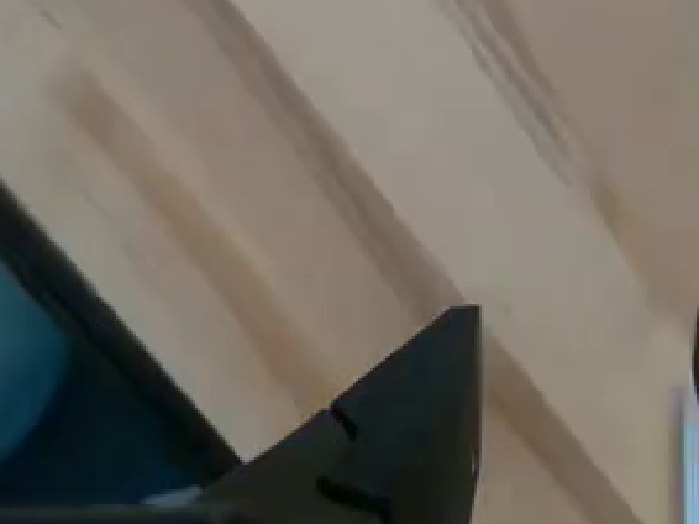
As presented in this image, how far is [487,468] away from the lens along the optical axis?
0.201m

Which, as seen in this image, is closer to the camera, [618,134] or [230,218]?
[618,134]

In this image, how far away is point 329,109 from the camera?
6.87 inches

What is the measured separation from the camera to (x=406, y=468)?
6.5cm

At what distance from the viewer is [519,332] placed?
0.177 meters

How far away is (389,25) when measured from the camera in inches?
6.23

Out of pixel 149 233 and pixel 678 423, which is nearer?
pixel 678 423

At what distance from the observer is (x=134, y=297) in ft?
0.769

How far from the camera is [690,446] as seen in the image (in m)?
0.168

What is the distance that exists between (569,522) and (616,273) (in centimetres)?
7.3

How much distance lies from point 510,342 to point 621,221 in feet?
0.136

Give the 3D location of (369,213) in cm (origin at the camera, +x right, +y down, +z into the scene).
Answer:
(0.5, -1.1, 18.2)

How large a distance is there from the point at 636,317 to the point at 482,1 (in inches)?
2.81

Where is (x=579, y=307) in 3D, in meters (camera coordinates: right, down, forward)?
(0.049, 0.010, 0.166)

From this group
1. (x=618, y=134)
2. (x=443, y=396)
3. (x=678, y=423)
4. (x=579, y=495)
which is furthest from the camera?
(x=579, y=495)

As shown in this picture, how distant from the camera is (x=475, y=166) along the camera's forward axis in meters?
0.163

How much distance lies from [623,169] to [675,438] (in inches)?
2.52

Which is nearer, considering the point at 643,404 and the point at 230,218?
the point at 643,404

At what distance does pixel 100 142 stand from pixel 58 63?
0.021 m

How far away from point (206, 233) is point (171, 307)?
1.16 inches

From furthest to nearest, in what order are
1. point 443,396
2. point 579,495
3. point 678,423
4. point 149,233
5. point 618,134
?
point 149,233 → point 579,495 → point 678,423 → point 618,134 → point 443,396

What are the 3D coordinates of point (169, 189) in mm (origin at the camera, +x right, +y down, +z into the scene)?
(-42, -18, 209)

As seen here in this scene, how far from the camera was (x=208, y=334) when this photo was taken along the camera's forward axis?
8.93 inches
